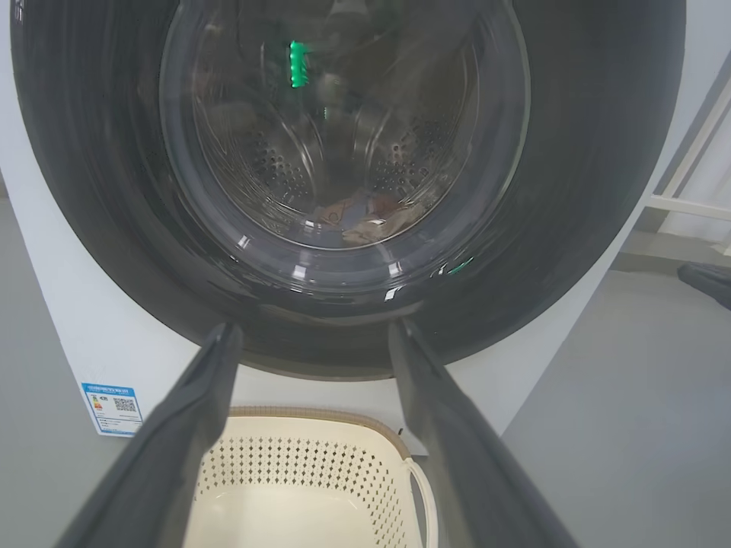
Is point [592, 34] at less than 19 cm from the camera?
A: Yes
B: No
B
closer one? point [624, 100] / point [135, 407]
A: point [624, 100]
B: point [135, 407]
A
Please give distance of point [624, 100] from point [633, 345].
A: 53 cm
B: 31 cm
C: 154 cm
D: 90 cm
D
